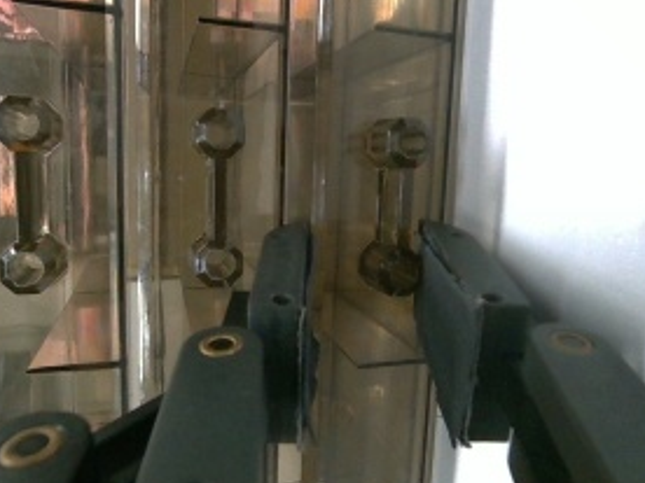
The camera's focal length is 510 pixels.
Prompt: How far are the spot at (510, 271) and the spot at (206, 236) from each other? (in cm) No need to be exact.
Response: 6cm

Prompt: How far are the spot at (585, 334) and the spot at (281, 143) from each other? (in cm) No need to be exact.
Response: 6cm

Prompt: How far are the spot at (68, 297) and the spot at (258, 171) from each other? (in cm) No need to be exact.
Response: 4cm

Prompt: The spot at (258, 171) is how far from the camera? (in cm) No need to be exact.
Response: 9cm

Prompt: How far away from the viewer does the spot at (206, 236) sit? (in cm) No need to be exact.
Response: 9cm

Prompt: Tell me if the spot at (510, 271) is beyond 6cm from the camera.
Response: Yes

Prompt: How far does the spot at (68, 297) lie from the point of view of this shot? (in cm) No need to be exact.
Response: 9cm

